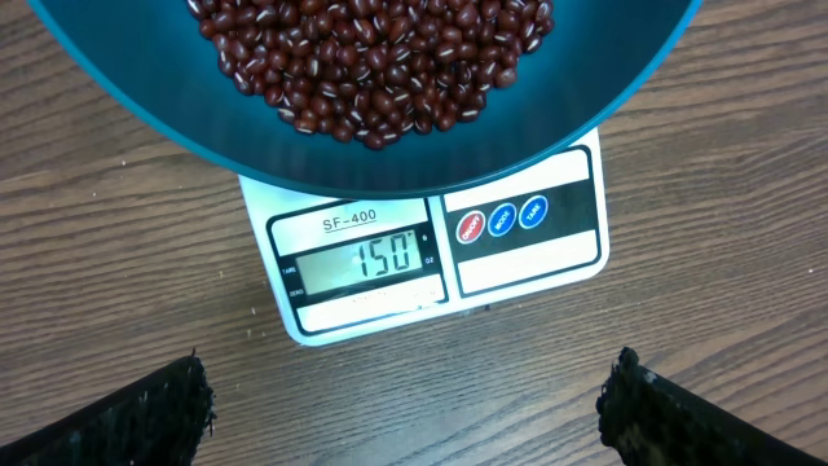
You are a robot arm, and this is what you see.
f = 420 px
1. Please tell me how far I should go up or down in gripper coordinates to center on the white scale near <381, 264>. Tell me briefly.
You'd move 2.1cm down.
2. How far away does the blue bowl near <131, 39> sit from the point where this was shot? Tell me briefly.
I'd say 10.8cm.
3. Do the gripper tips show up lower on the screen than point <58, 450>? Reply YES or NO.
NO.
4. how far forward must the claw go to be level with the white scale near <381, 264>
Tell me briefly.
8.9cm ahead.
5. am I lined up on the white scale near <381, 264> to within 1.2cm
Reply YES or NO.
NO
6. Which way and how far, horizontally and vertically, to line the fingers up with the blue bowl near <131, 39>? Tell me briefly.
Just 7.3cm left and 7.0cm up.
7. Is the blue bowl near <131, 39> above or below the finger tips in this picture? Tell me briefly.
The blue bowl near <131, 39> appears above the finger tips in the picture.
